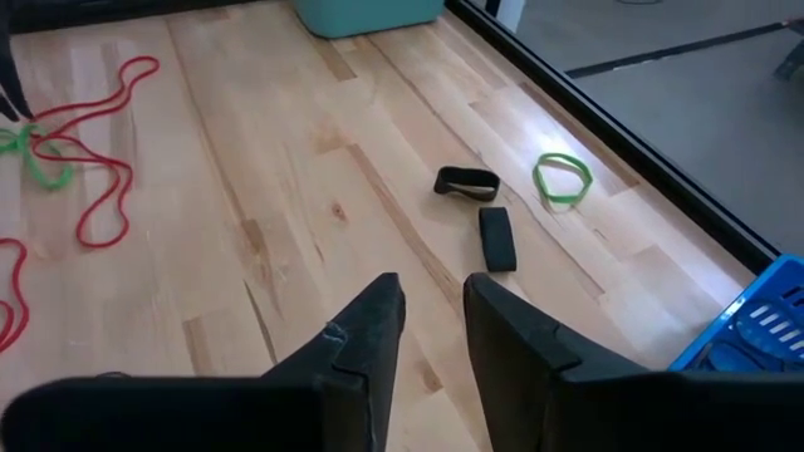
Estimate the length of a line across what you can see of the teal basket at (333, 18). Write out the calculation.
True span ≈ 16.7 cm
Opposite edges: (300, 19), (434, 19)
Apparent span = 434 − 300 = 134 px
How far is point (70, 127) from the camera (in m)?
0.360
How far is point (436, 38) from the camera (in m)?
0.509
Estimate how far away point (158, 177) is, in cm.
33.4
